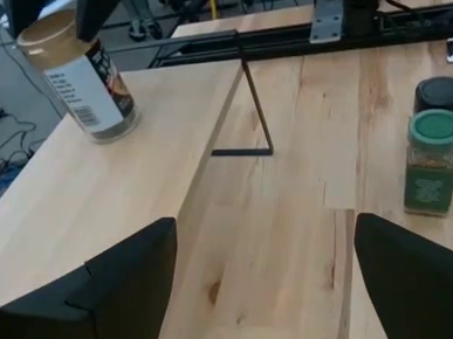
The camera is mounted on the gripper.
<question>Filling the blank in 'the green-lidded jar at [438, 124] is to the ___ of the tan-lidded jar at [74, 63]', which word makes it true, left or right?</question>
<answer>right</answer>
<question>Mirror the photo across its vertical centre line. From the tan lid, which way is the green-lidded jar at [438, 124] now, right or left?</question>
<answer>left</answer>
